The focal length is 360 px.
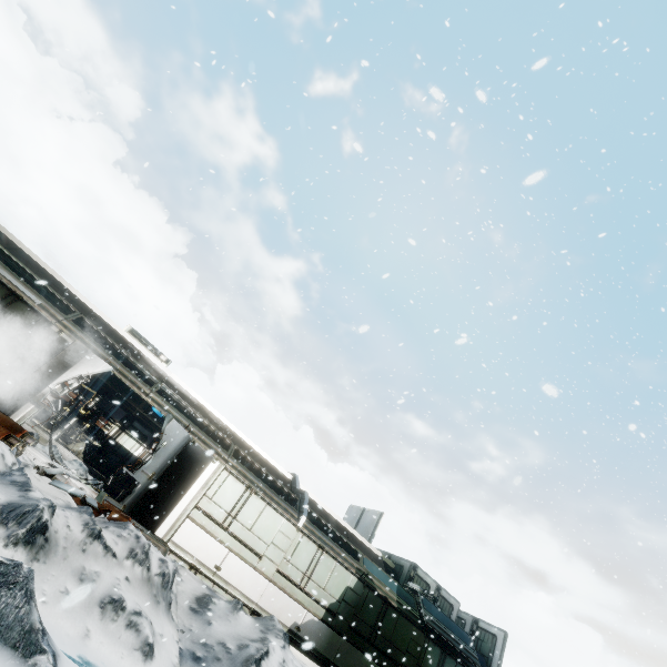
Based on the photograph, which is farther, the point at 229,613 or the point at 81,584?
the point at 229,613

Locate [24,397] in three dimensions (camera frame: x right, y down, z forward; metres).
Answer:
(-8.73, 1.82, 9.93)

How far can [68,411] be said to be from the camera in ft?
52.3

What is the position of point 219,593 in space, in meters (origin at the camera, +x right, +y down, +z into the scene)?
(-3.60, 8.13, 11.26)

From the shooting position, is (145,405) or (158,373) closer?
(158,373)

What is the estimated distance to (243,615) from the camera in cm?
959

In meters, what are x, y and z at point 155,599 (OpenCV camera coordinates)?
(-3.77, 5.64, 7.59)

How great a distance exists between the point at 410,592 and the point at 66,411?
1764 centimetres

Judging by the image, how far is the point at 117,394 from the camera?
17.4 metres

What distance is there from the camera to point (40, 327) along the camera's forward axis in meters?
10.6

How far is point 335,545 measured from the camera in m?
14.3

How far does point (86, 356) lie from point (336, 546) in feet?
37.6

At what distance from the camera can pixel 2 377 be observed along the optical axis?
32.9 feet

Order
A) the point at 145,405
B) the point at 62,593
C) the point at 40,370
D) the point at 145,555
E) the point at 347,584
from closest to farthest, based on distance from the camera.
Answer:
1. the point at 62,593
2. the point at 145,555
3. the point at 40,370
4. the point at 347,584
5. the point at 145,405

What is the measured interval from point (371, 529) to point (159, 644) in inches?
651

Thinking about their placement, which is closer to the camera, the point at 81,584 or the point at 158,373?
the point at 81,584

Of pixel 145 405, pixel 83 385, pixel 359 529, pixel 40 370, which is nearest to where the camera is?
pixel 40 370

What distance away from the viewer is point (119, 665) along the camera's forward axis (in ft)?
18.7

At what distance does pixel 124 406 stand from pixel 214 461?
27.0 ft

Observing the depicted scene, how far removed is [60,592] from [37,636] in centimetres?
159

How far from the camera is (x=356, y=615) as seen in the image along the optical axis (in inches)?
526

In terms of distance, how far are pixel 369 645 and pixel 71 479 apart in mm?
11847

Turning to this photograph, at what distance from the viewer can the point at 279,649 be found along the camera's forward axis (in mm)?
9011
